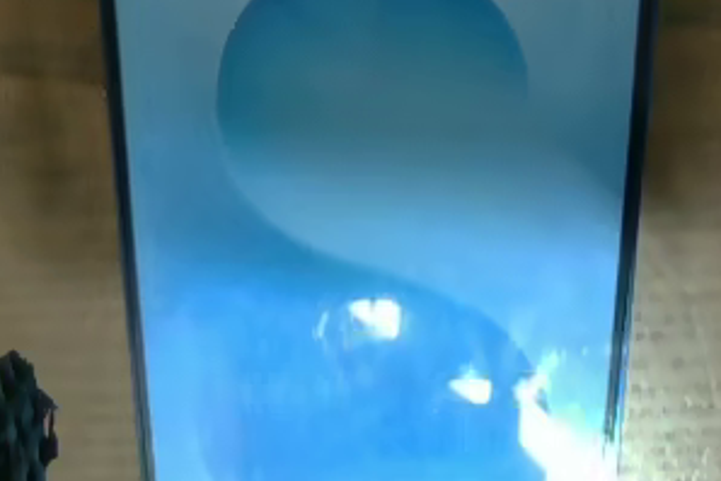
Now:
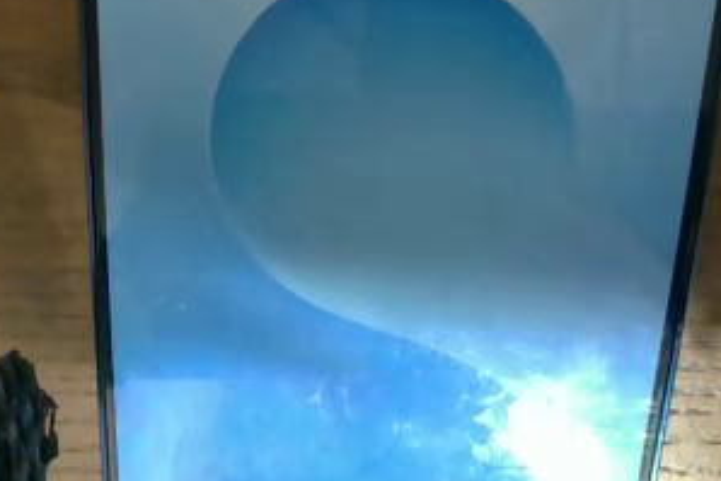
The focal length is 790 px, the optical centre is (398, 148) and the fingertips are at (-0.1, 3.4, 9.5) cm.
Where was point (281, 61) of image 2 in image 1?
[277, 38]
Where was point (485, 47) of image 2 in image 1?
[450, 19]
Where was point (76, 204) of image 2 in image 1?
[103, 175]
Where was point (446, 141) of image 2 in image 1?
[420, 101]
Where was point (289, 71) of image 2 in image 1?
[284, 46]
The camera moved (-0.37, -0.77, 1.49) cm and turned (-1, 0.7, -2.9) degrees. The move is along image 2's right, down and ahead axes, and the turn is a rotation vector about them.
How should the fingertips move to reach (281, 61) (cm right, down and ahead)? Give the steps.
Same point in image 1: (277, 38)
Lens distortion: small
Corrected for the turn = (277, 38) rotated by (1, -0.7, 2.9) degrees = (273, 17)
Disparity in y = 17 - 61 = -44 px
Pixels from centre = 17 - 148 = -131 px
Depth = (focal length × move down - pixels from centre × move ahead) / disparity = (790 × (-0.77) - (-131) × 1.49) / (-44) = (-608.3 - (-195.19)) / (-44) = -413.11 / (-44) = 9.4 cm
Right of the camera = (x - centre x) × depth / focal length = (281 - 398) × 9.4 / 790 = -1.4 cm
Down from the camera = (y - centre y) × depth / focal length = (61 - 148) × 9.4 / 790 = -1.0 cm
Offset = (right, down, depth) - fingertips = (-1.4, -1.0, 9.4) - (-0.1, 3.4, 9.5) = (-1.3, -4.4, -0.1) cm
Would the fingertips close on that exact spot? no
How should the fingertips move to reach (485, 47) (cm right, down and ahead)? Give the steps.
Same point in image 1: (450, 19)
Lens distortion: small
Corrected for the turn = (450, 19) rotated by (1, -0.7, 2.9) degrees = (447, 7)
Disparity in y = 7 - 47 = -40 px
Pixels from centre = 7 - 148 = -141 px
Depth = (focal length × move down - pixels from centre × move ahead) / disparity = (790 × (-0.77) - (-141) × 1.49) / (-40) = (-608.3 - (-210.09)) / (-40) = -398.21 / (-40) = 10.0 cm
Right of the camera = (x - centre x) × depth / focal length = (485 - 398) × 10.0 / 790 = 1.1 cm
Down from the camera = (y - centre y) × depth / focal length = (47 - 148) × 10.0 / 790 = -1.3 cm
Offset = (right, down, depth) - fingertips = (1.1, -1.3, 10.0) - (-0.1, 3.4, 9.5) = (1.2, -4.7, 0.5) cm
Would the fingertips close on that exact spot? no
